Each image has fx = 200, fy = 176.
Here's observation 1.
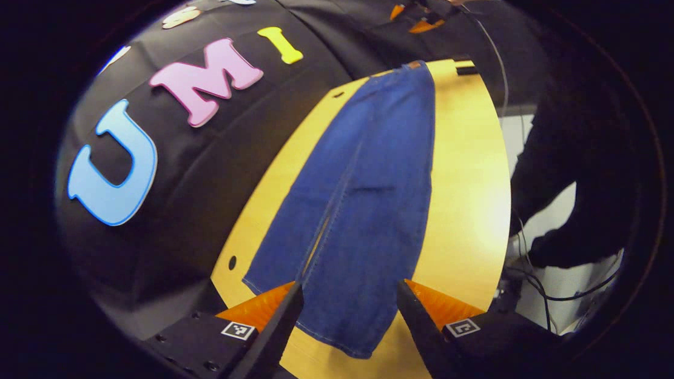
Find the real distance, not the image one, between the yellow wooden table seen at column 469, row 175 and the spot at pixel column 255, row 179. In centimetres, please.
About 60.2 cm.

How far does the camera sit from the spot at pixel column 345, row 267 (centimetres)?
I'd estimate 27.4 cm.

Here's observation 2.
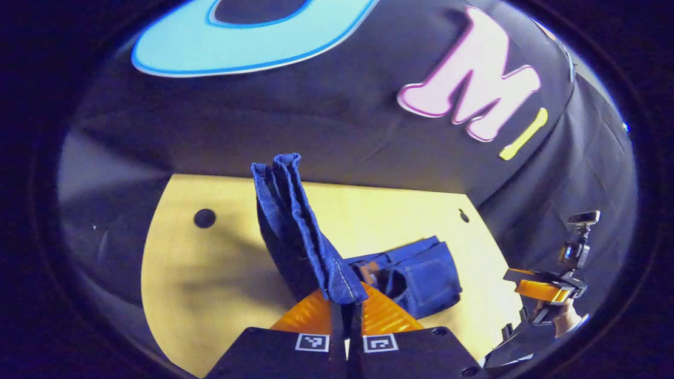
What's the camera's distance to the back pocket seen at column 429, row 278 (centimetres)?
Maybe 36.5 cm.

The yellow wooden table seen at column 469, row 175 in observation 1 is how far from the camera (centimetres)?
Roughly 25.4 cm from the viewpoint.

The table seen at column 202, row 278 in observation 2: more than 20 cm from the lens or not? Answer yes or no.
yes

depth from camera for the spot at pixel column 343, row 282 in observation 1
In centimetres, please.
26.0 cm, roughly.

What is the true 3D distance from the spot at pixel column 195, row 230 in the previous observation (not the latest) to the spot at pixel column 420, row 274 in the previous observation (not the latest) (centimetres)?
It comes to 56.7 cm.

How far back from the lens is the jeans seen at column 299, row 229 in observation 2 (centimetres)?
Roughly 11.6 cm.

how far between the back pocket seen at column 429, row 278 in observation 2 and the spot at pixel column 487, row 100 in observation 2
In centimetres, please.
Looks like 44.4 cm.

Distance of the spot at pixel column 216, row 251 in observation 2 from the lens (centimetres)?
31.9 cm, roughly.

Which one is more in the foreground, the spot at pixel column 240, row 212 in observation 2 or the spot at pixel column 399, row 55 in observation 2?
The spot at pixel column 399, row 55 in observation 2 is closer.

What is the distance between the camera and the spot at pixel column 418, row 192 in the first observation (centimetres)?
Close to 28.8 cm.

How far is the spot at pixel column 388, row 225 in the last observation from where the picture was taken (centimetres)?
49.8 cm.

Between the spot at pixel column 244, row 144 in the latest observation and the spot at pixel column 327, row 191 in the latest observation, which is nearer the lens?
That's the spot at pixel column 244, row 144 in the latest observation.

